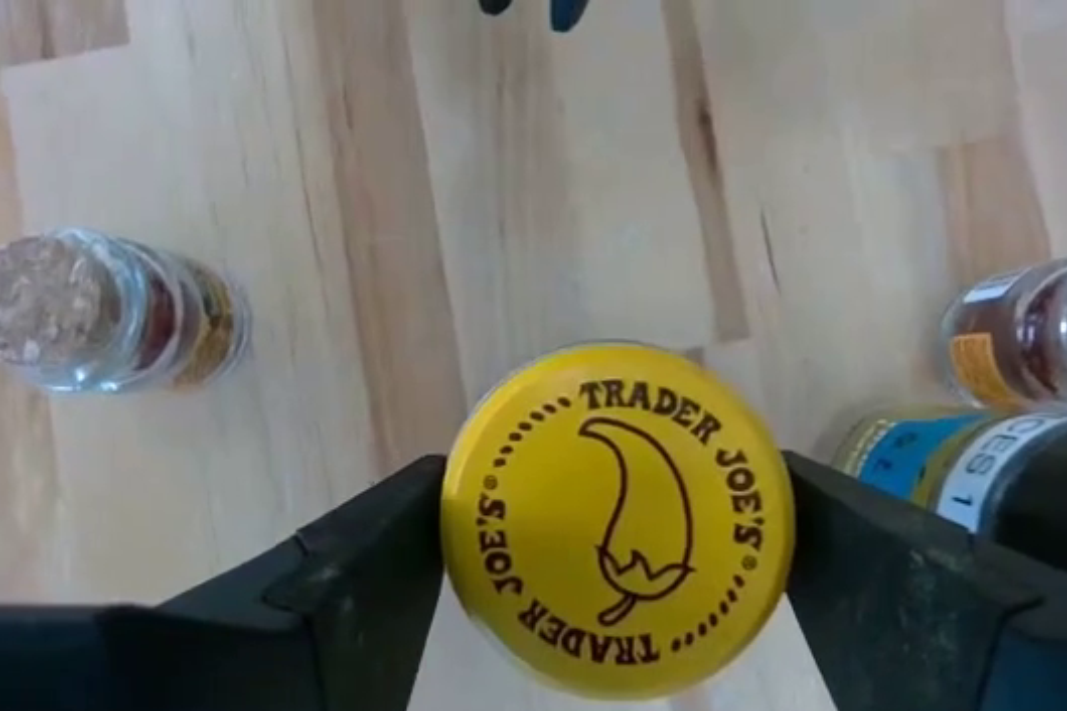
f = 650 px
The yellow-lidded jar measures 46 mm across.
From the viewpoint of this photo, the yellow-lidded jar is 84 mm away.
